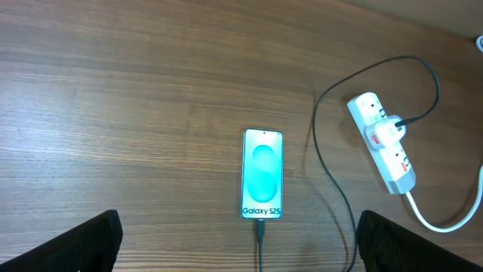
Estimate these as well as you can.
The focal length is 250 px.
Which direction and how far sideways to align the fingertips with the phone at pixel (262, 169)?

Around 3.4 cm right.

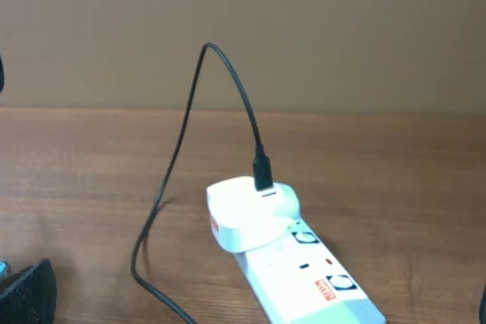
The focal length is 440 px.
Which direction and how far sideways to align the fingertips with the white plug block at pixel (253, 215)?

Around 1.3 cm left.

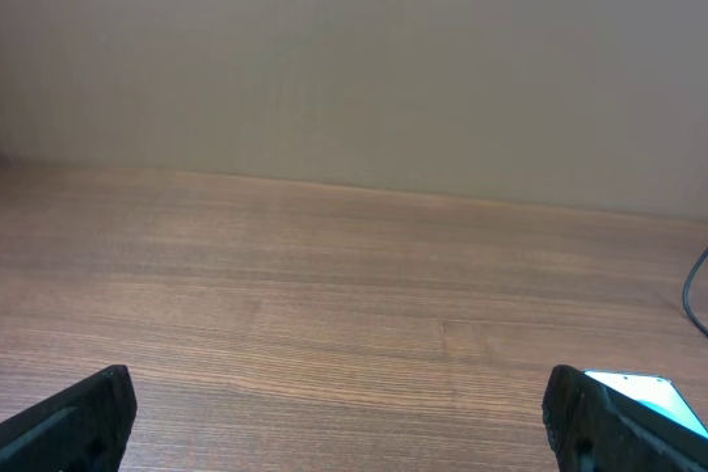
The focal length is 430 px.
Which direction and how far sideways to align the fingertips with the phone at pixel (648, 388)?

Around 23.2 cm right.

